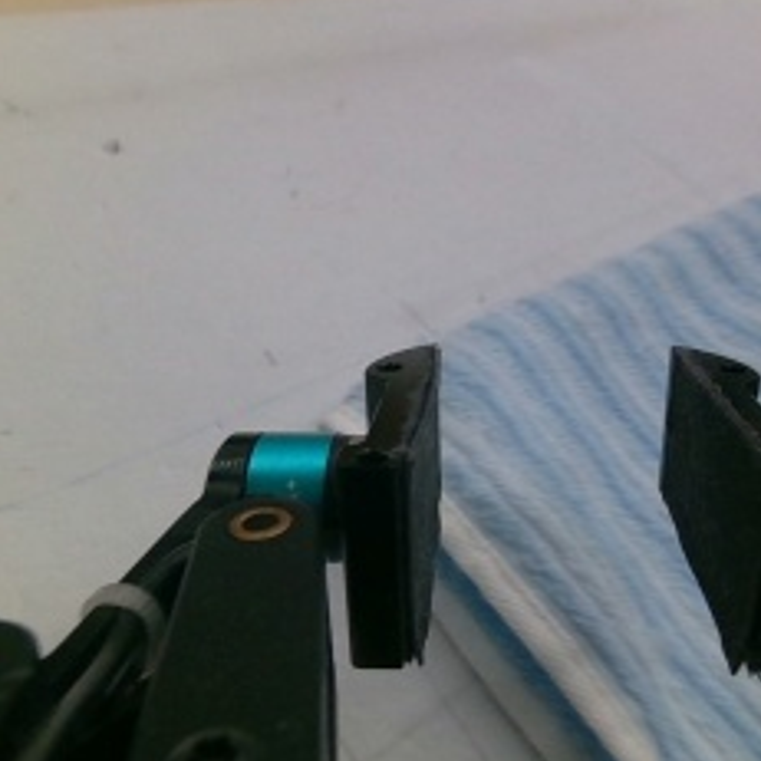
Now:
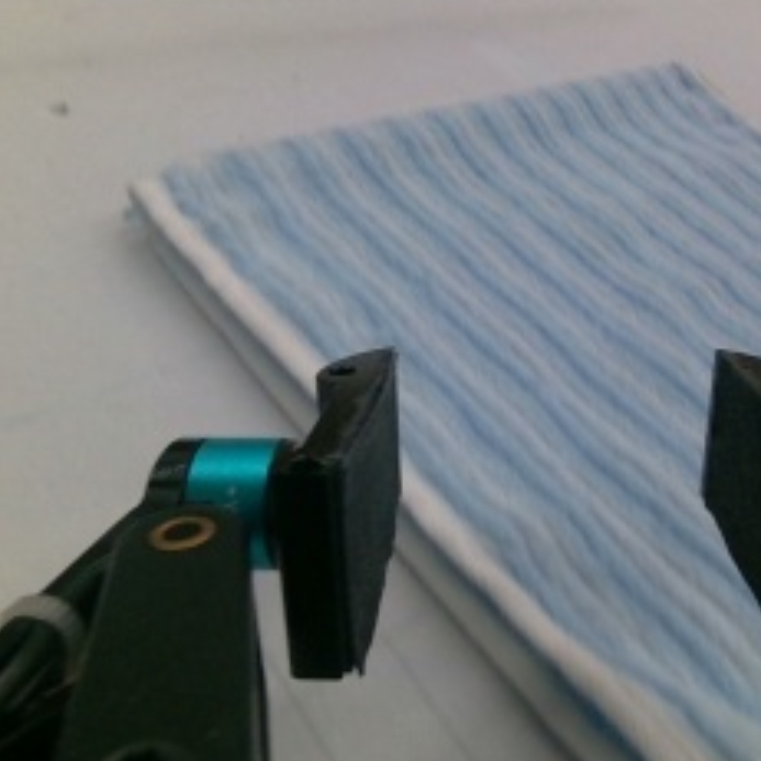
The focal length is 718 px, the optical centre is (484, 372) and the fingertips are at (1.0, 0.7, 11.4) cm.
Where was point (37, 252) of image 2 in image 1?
[96, 303]
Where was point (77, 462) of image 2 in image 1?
[141, 522]
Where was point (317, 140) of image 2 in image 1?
[366, 173]
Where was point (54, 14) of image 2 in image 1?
[105, 46]
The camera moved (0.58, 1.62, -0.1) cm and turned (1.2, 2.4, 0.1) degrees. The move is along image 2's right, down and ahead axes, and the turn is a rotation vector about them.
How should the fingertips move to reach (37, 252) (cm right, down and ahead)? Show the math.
In image 1: (96, 303)
Lens distortion: small
Corrected for the turn = (96, 303) rotated by (-1.2, -2.4, -0.1) degrees = (57, 317)
Shift in y = 317 - 252 = 65 px
Pixels from centre = 317 - 372 = -55 px
Depth = (focal length * move down - pixels from centre * move ahead) / shift = (718 * 1.62 - (-55) * (-0.1)) / 65 = (1163.16 - 5.5) / 65 = 1157.66 / 65 = 17.8 cm
Right of the camera = (x - centre x) * depth / focal length = (37 - 484) * 17.8 / 718 = -11.1 cm
Down from the camera = (y - centre y) * depth / focal length = (252 - 372) * 17.8 / 718 = -3.0 cm
Offset = (right, down, depth) - fingertips = (-11.1, -3.0, 17.8) - (1.0, 0.7, 11.4) = (-12.1, -3.7, 6.4) cm
Between the fingers? no
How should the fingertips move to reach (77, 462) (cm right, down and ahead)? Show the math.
In image 1: (141, 522)
Lens distortion: small
Corrected for the turn = (141, 522) rotated by (-1.2, -2.4, -0.1) degrees = (102, 542)
Shift in y = 542 - 462 = 80 px
Pixels from centre = 542 - 372 = 170 px
Depth = (focal length * move down - pixels from centre * move ahead) / shift = (718 * 1.62 - 170 * (-0.1)) / 80 = (1163.16 - (-17)) / 80 = 1180.16 / 80 = 14.8 cm
Right of the camera = (x - centre x) * depth / focal length = (77 - 484) * 14.8 / 718 = -8.4 cm
Down from the camera = (y - centre y) * depth / focal length = (462 - 372) * 14.8 / 718 = 1.9 cm
Offset = (right, down, depth) - fingertips = (-8.4, 1.9, 14.8) - (1.0, 0.7, 11.4) = (-9.4, 1.2, 3.4) cm
Between the fingers? no
